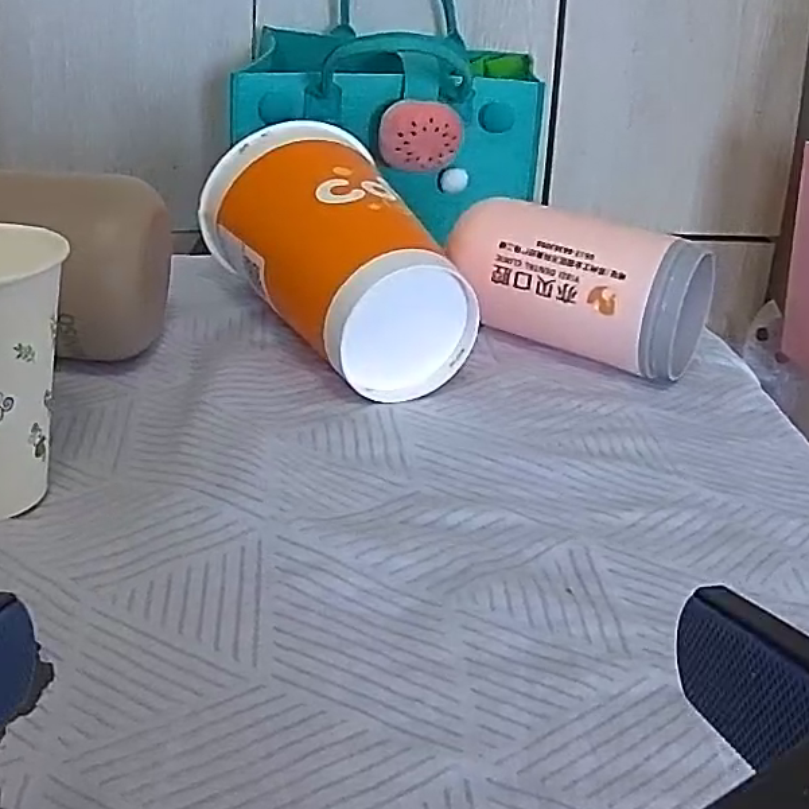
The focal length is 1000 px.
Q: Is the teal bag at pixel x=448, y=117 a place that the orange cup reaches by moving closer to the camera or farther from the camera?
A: farther
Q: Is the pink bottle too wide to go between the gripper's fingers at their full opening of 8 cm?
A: No.
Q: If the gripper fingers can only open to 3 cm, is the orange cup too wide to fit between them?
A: Yes.
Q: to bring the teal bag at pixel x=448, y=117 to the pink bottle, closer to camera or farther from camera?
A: closer
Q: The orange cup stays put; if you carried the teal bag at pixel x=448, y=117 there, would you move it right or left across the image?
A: left
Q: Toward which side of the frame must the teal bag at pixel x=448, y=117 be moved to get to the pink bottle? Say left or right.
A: right
